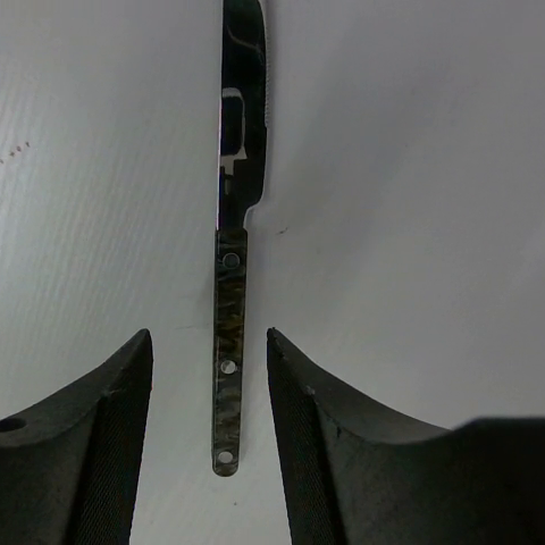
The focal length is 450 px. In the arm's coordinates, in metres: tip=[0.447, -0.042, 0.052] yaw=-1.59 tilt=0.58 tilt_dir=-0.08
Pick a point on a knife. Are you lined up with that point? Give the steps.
Knife: at (243, 105)
Where the gripper would land: (203, 297)
Offset right in the picture: about 0.016 m
Offset up in the picture: about 0.074 m
Picture right, in the arm's axes = (cos(yaw), sin(yaw)) = (cos(-1.59), sin(-1.59)) = (-0.019, -1.000)
Picture up, in the arm's axes = (-sin(yaw), cos(yaw)) = (1.000, -0.019)
Move = offset right * picture right + offset up * picture up = 0.016 * (-0.019, -1.000) + 0.074 * (1.000, -0.019) = (0.074, -0.017) m
Goal = tip + move = (0.447, -0.042) + (0.074, -0.017) = (0.521, -0.059) m
Length of the move = sqrt(0.074^2 + (-0.017)^2) = 0.076 m
Lined up (within 0.02 m)? 0.076 >= 0.02, so no
